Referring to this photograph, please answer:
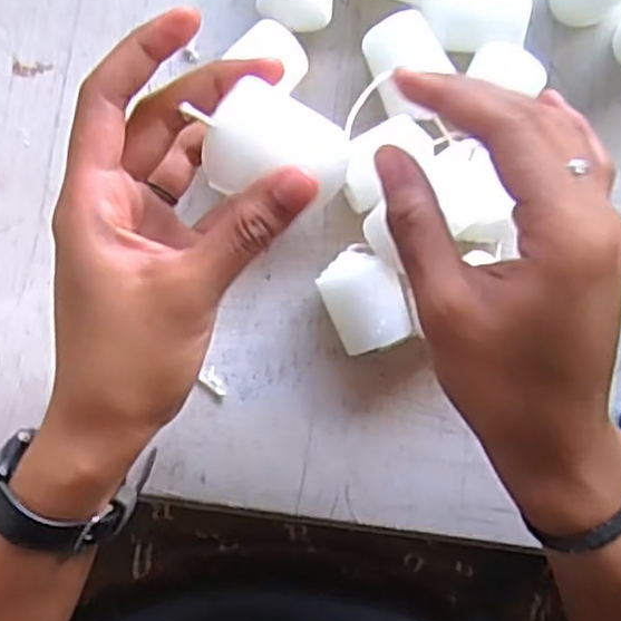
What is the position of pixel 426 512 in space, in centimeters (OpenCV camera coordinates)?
(5.8, 10.1, 38.6)

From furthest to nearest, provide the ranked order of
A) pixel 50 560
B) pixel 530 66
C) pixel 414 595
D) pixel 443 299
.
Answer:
pixel 414 595 → pixel 530 66 → pixel 50 560 → pixel 443 299

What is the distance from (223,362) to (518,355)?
0.179 metres

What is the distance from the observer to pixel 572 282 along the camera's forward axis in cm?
23.2

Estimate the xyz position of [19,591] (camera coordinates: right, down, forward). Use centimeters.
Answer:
(-11.0, 10.6, 29.0)

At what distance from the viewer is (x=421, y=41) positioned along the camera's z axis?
37.7 centimetres

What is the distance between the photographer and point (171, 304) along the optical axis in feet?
0.838

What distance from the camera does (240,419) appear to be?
38.4 cm

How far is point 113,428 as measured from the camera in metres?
0.263

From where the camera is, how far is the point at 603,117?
1.346 ft

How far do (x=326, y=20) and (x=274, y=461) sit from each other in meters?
0.226

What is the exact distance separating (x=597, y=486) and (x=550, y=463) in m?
0.019

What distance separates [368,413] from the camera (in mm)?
389

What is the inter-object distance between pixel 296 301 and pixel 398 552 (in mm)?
175

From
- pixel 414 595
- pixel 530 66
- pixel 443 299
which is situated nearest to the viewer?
pixel 443 299

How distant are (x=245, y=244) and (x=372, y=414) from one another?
16.3cm

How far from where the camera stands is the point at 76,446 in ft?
0.878

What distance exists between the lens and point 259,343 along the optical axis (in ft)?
1.275

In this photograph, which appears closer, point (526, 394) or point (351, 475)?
point (526, 394)

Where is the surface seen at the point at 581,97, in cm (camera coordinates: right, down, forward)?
(14.7, -11.5, 40.9)

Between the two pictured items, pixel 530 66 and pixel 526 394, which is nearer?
pixel 526 394

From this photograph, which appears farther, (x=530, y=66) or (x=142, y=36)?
(x=530, y=66)

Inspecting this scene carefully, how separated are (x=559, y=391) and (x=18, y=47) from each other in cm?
32.0
